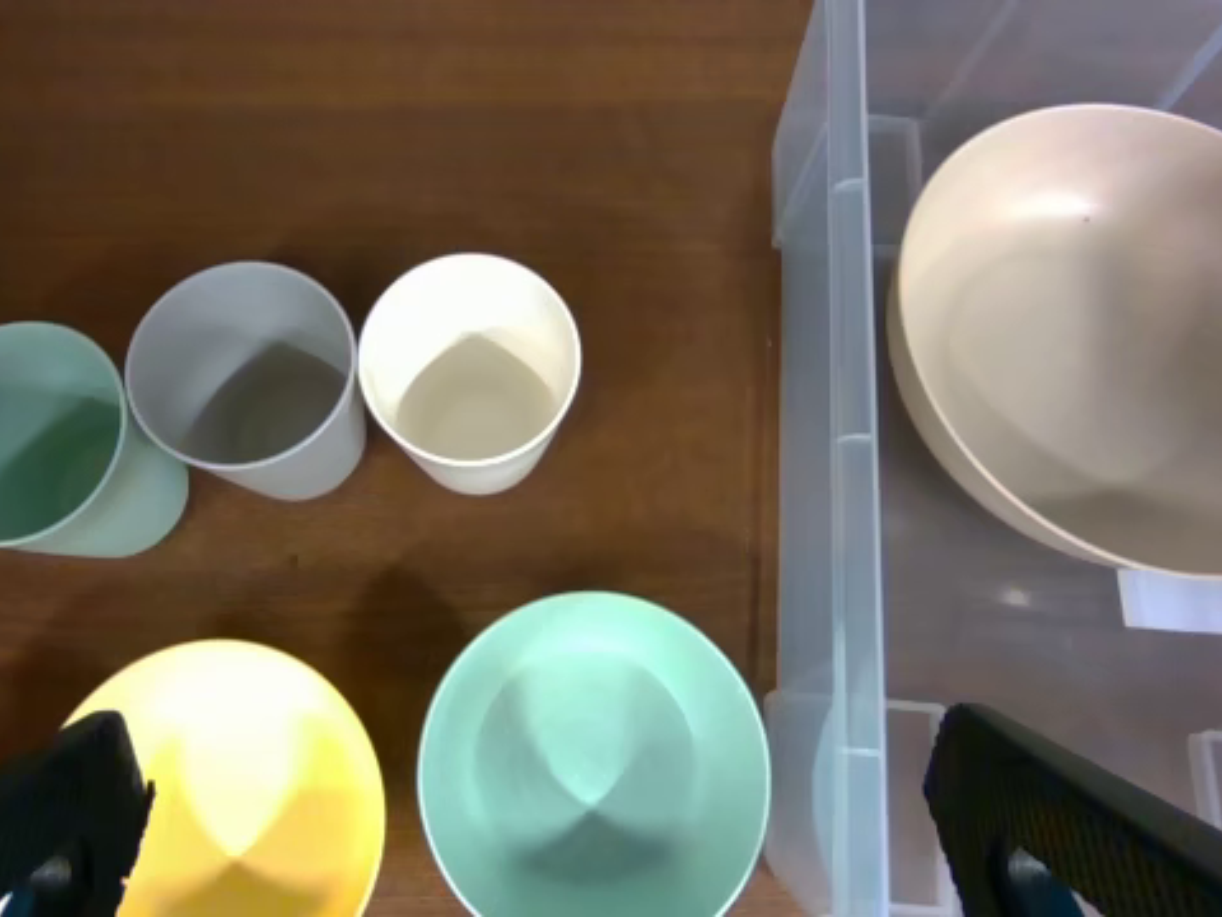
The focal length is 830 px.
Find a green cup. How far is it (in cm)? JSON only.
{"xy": [596, 742], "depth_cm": 32.6}
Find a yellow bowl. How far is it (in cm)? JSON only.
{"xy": [263, 844], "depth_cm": 31.1}
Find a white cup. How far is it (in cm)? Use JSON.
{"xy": [472, 345], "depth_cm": 34.6}
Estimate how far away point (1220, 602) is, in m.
0.346
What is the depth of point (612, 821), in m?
0.317
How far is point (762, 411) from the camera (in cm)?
37.1
